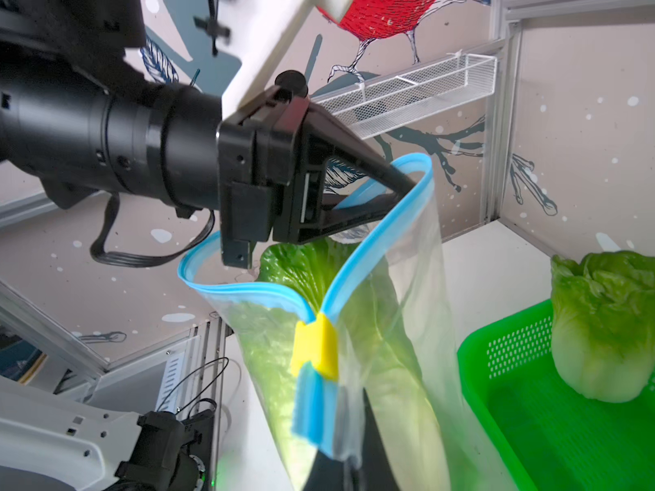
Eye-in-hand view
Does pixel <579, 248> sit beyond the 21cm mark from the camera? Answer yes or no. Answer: Yes.
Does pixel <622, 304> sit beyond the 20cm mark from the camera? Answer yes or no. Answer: Yes.
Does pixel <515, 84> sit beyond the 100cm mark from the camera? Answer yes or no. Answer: No.
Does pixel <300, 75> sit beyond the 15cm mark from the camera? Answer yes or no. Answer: Yes.
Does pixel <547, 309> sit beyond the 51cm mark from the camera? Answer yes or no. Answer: No.
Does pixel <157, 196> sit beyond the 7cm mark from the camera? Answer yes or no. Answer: Yes.
